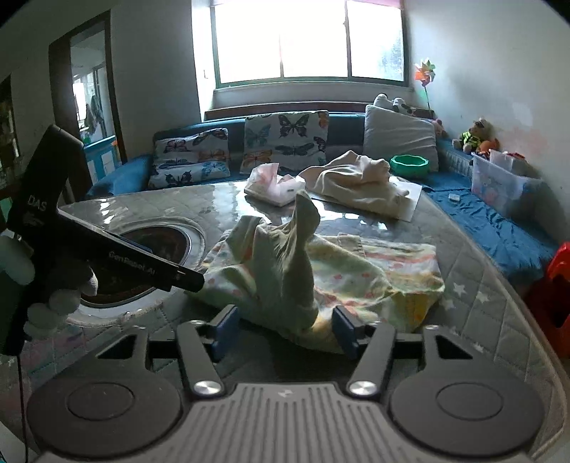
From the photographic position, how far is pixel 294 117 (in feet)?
5.643

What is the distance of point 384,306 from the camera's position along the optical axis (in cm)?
26.1

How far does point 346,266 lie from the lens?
32.0 centimetres

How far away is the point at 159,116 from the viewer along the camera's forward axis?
1835 mm

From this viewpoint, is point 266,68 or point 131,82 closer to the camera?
point 131,82

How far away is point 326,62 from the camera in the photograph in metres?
2.237

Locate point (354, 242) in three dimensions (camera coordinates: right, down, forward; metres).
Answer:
(0.101, -0.008, 0.379)

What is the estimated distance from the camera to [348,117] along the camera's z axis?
69.91 inches

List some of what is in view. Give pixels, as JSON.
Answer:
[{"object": "garment", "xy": [289, 256]}]

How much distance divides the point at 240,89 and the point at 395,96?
1.594 meters

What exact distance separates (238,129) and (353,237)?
1.714m

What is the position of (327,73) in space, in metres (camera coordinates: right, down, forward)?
(0.448, -1.811, 2.303)

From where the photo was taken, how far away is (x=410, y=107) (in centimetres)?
176.1

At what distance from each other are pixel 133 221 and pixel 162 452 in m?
0.596

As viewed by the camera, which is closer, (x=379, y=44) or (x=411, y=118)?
(x=411, y=118)

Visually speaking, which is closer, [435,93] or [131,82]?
[131,82]

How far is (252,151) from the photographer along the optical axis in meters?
1.807

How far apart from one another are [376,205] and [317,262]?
8.40 inches
